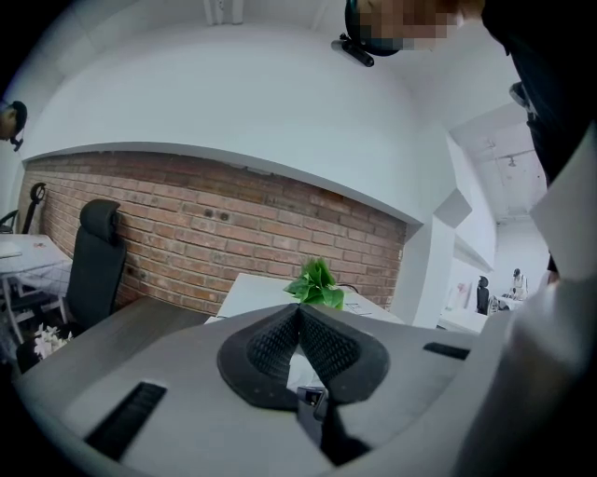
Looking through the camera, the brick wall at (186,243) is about fifty centimetres away.
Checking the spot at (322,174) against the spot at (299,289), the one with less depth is the spot at (299,289).
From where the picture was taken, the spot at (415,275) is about sixty-eight centimetres away.
